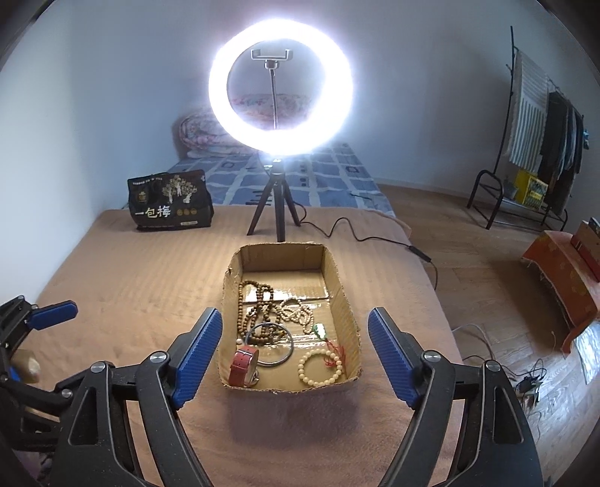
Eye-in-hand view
- The blanket seen at (x=142, y=284) or the cardboard box seen at (x=344, y=304), farther from camera?
= blanket
- Can you tell how far the point at (x=472, y=306) is from the camera (meters)? Roughly is fine.
= 0.77
- Which has the lower depth value, the point at (x=236, y=421) or the point at (x=450, y=147)?
= point at (x=236, y=421)
- Depth to the point at (x=292, y=162), please. [meters] Roughly is fine.
= 1.05
